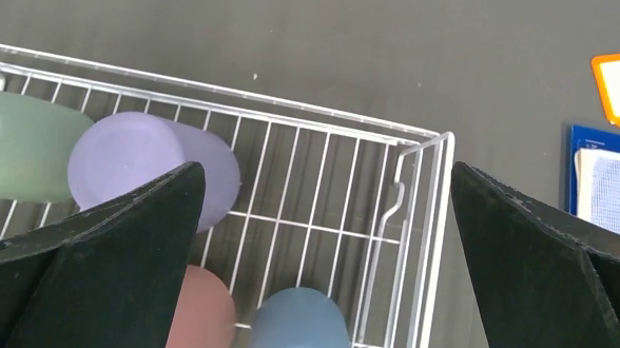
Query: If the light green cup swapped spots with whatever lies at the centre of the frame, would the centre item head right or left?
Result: Left.
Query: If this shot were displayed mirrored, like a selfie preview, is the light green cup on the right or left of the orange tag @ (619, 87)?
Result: Right.
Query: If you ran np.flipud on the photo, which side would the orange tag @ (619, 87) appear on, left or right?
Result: Right.
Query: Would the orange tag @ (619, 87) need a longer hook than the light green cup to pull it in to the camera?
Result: Yes.
